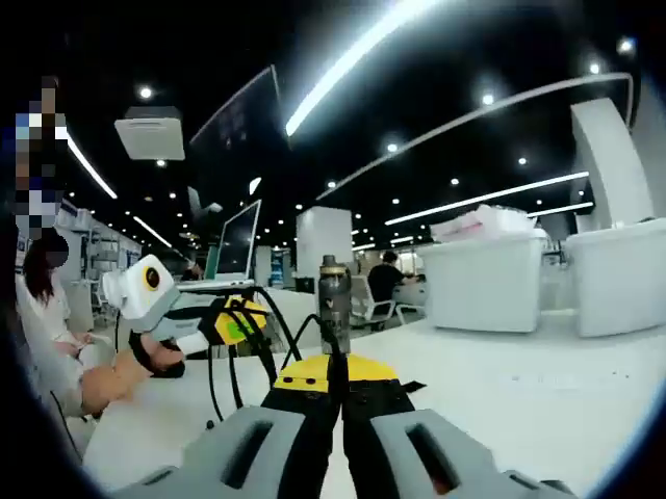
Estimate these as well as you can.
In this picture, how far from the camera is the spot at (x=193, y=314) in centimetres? 19.1 cm
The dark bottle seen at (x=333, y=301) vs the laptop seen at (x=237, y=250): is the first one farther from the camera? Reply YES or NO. NO
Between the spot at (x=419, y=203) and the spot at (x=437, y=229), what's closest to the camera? The spot at (x=437, y=229)
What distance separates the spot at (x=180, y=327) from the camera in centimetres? 16.2 cm
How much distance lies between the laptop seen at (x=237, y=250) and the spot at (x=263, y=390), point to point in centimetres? 47.2 cm
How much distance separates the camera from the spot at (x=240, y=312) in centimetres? 18.6 cm
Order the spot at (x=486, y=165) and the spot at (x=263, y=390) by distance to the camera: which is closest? The spot at (x=263, y=390)
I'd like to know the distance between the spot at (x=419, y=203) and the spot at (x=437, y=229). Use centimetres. 478.1 cm
